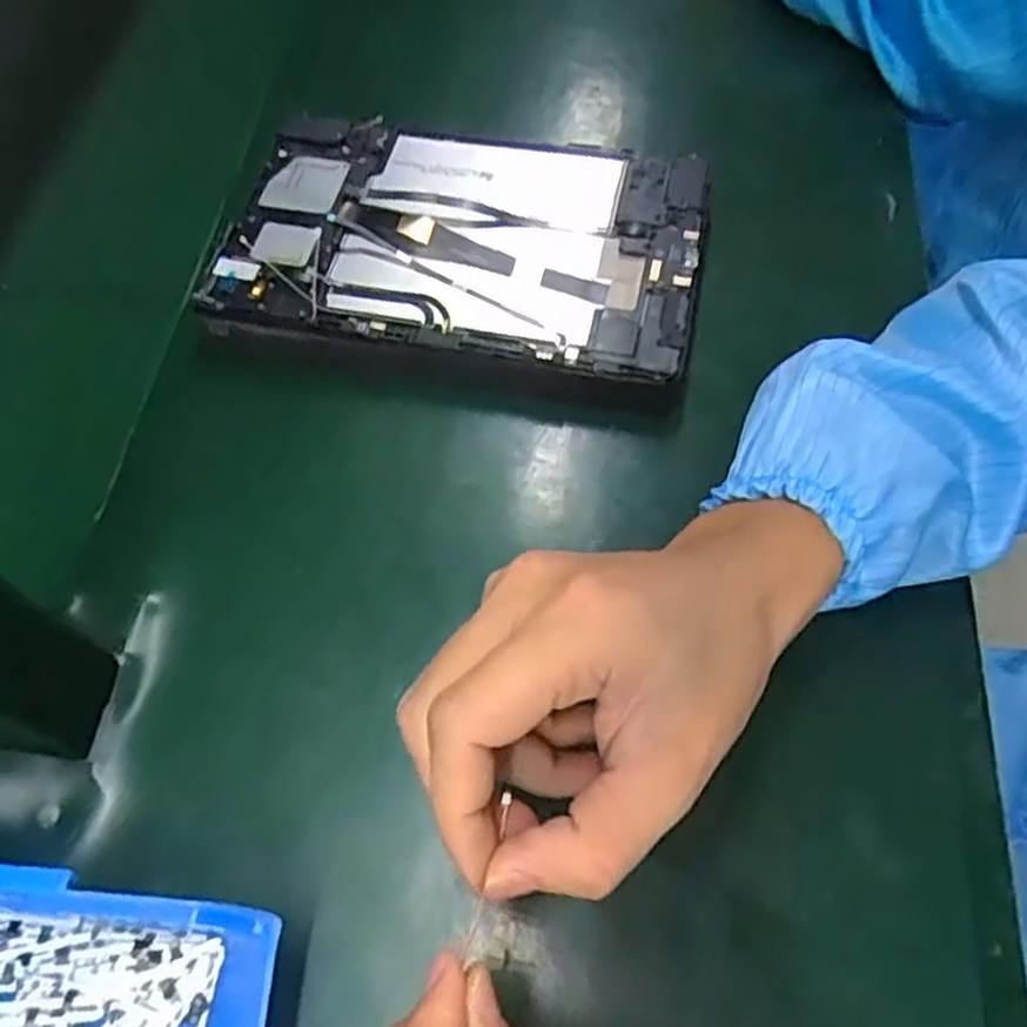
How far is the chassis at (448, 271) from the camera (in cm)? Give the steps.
Edges: (231, 224), (702, 281)
Physical size ≈ 24.4 cm
Size in the image = √((702 - 231)² + (281 - 224)²) = 474 px
Focal length ≈ 840 px
Distance from the camera = focal length × physical size / size in the image = 840 × 24.4 / 474 = 43.2 cm
